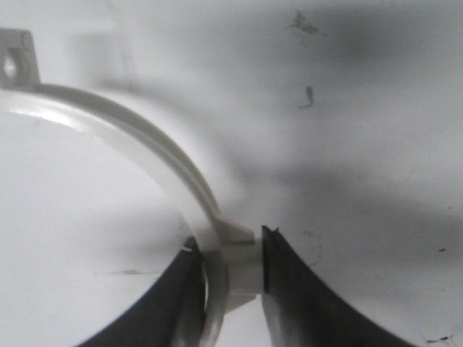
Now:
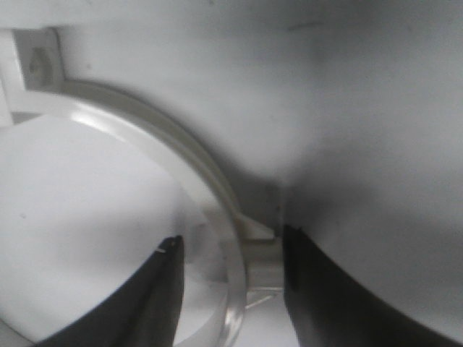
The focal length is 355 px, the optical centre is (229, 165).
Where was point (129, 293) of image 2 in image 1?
on the gripper
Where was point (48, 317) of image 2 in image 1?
out of view
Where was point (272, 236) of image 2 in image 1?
moved
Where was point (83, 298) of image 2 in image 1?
out of view
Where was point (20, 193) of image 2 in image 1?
out of view
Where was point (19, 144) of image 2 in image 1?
out of view
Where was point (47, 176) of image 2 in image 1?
out of view
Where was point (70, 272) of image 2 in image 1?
out of view
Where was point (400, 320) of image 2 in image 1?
on the gripper
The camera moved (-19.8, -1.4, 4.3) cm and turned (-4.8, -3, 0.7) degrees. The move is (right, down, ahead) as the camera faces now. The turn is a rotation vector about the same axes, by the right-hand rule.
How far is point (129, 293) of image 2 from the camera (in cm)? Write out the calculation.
Same point in image 1: it moves with the camera, so can't triangulate
Depth ~ 8.0 cm
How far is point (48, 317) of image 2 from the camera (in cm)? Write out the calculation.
Same point in image 1: out of view, so can't triangulate
Depth ~ 14.2 cm
